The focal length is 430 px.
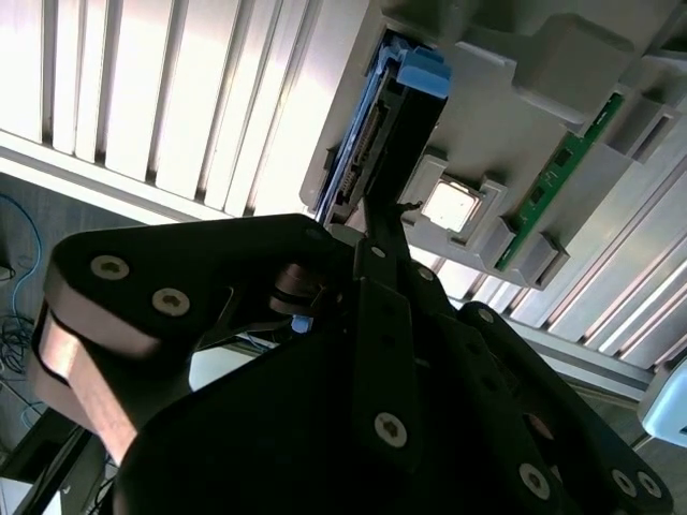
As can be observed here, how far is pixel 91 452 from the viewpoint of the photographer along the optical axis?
5.471 ft

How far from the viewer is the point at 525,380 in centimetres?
10.7

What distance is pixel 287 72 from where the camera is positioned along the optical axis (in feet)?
0.930

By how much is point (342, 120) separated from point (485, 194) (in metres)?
0.113

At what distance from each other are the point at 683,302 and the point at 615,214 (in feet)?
0.379

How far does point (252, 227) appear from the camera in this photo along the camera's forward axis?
10.5cm

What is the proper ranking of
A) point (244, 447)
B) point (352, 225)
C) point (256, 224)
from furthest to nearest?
point (352, 225) → point (256, 224) → point (244, 447)

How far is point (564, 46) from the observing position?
138mm

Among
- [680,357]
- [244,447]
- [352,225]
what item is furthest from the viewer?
[680,357]

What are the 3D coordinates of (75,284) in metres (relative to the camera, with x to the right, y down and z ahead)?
(-0.044, 0.005, 0.070)

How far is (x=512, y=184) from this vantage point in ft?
1.001

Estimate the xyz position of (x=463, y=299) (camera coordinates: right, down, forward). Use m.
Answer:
(0.105, 0.039, 0.369)

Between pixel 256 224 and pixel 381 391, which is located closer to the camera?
pixel 381 391

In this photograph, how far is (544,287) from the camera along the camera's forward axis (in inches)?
12.59

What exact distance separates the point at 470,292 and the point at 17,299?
170.7 cm

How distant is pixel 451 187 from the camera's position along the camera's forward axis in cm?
30.2

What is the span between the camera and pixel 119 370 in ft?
0.237

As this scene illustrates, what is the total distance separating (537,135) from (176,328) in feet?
0.934

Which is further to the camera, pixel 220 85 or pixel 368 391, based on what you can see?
pixel 220 85

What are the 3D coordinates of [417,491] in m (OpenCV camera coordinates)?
(0.011, 0.036, 0.065)

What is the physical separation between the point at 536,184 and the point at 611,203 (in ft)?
0.209

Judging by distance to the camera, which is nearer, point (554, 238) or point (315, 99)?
point (315, 99)

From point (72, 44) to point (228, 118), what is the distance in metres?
0.111
